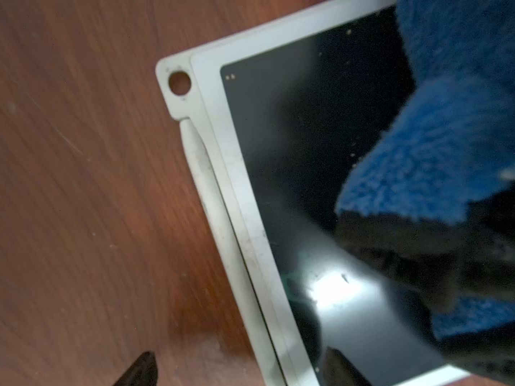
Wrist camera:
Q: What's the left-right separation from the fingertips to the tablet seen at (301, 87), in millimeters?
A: right 22 millimeters
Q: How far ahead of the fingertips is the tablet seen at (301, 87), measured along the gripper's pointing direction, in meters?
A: approximately 0.04 meters
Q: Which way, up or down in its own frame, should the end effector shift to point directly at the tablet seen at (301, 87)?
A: up
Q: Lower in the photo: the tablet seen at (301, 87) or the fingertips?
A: the fingertips
